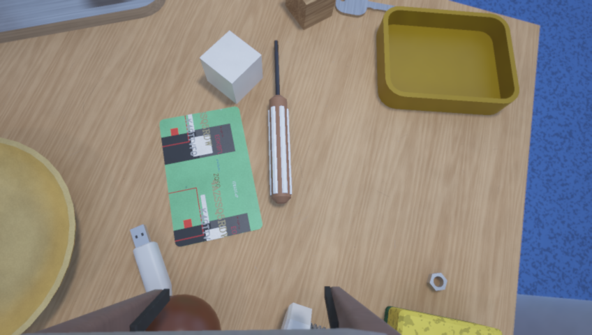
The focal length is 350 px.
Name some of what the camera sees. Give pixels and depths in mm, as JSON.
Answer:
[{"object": "card", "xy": [209, 176], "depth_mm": 224}, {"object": "tray", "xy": [445, 61], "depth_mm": 258}, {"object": "key", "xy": [359, 7], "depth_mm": 268}, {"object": "screwdriver", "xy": [279, 142], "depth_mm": 221}, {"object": "block", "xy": [232, 66], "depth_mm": 218}, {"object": "plug", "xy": [149, 261], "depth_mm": 197}]

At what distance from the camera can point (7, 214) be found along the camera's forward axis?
207 mm

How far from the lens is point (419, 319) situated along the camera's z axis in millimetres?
182

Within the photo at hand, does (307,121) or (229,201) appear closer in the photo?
(229,201)

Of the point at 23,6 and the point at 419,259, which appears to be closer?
the point at 419,259

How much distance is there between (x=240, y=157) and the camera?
0.752 ft

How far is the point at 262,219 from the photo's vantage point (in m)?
0.219

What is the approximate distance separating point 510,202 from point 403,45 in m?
0.134

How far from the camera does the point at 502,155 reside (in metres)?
0.242

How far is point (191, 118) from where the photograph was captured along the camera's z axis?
0.235m

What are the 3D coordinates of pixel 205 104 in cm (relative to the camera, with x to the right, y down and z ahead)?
(-6.2, -4.4, 24.0)

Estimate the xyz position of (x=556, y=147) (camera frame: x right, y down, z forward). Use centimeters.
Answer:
(97.0, -7.4, 129.6)

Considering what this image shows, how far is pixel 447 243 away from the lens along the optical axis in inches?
8.72

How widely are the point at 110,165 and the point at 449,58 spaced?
24.9cm

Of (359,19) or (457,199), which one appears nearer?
(457,199)

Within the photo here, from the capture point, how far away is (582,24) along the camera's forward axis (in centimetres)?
147.1

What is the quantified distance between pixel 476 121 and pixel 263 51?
0.530 feet

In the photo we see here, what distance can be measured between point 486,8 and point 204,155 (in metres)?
1.650
